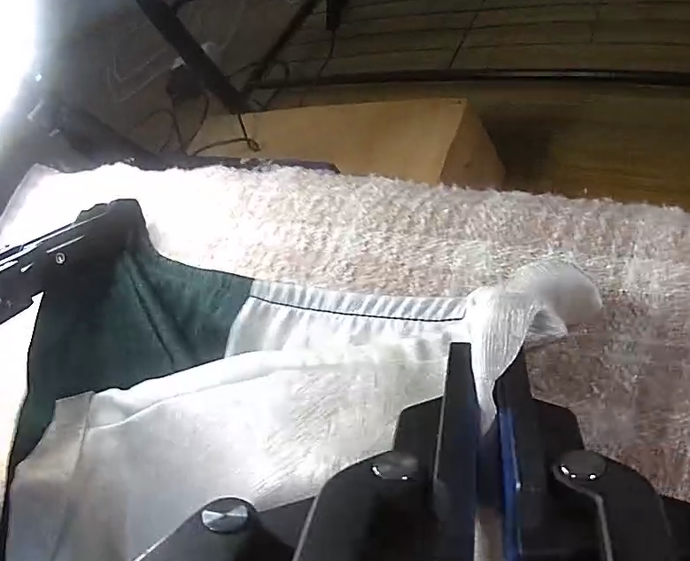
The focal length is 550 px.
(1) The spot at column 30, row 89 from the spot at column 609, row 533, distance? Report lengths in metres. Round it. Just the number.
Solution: 0.46
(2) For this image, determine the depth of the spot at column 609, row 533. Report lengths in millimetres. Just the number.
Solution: 60
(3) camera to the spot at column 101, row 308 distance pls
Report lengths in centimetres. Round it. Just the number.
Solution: 23
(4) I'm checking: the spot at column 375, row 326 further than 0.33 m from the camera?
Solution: No.
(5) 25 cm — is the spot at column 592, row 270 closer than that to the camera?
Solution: Yes.
